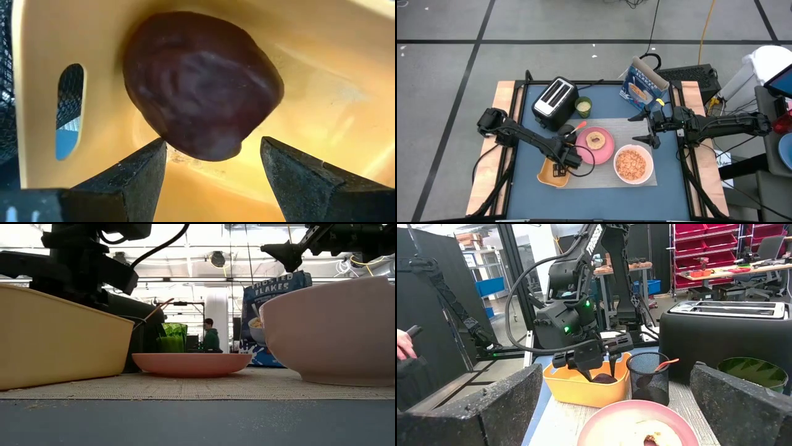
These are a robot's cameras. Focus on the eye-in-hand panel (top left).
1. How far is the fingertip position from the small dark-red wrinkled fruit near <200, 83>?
1.6 inches
